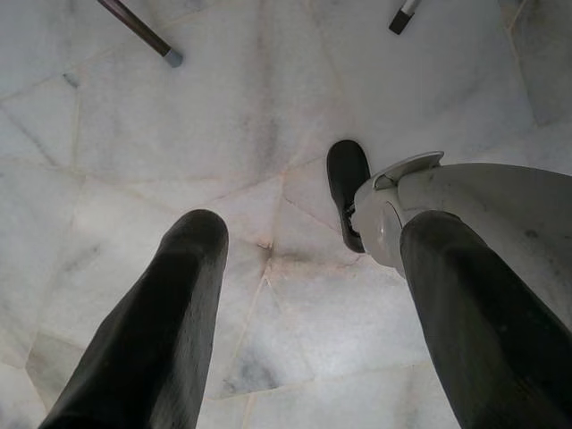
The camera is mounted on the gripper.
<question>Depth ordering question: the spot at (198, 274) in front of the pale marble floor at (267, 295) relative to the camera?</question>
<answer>yes</answer>
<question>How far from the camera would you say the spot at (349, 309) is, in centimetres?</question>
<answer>63.3 centimetres</answer>
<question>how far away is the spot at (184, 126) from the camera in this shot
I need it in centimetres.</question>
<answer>60.3 centimetres</answer>
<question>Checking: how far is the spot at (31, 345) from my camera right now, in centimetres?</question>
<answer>67.4 centimetres</answer>
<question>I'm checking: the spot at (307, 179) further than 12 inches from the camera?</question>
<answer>yes</answer>
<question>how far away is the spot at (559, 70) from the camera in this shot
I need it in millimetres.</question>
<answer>561 millimetres</answer>
